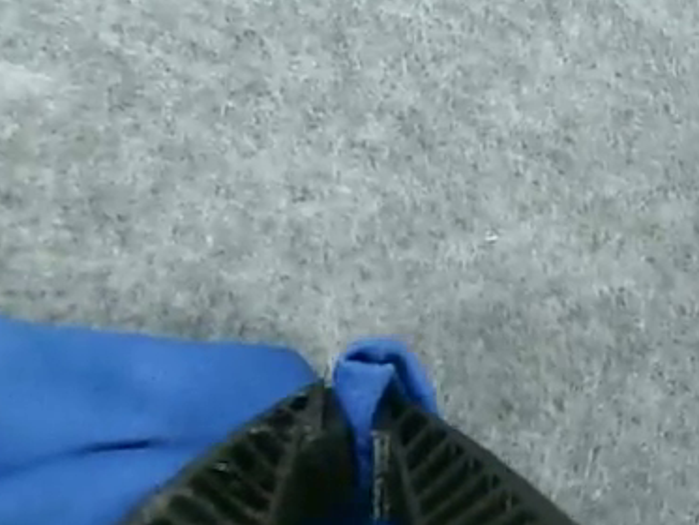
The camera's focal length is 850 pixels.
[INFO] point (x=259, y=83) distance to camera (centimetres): 17.6
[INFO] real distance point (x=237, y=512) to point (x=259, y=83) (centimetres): 9.8
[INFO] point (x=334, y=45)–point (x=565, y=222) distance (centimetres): 6.1
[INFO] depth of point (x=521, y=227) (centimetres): 17.8
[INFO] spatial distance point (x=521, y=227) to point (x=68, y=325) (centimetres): 9.1
